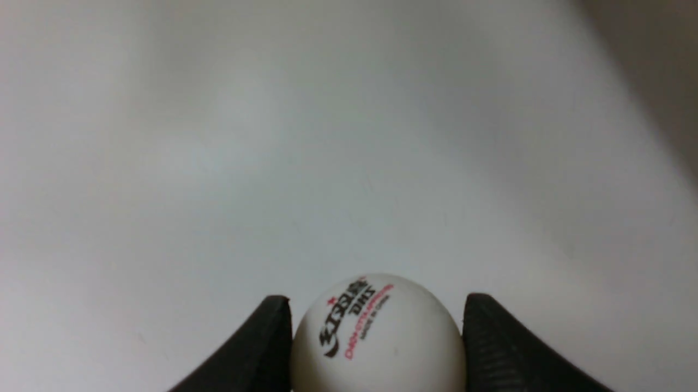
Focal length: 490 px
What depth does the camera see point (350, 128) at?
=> 204 mm
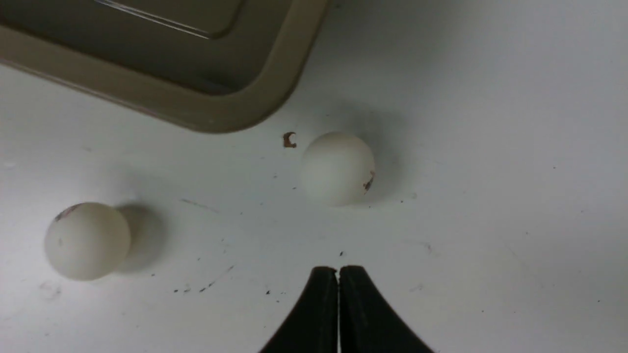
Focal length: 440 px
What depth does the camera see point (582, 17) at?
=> 272 mm
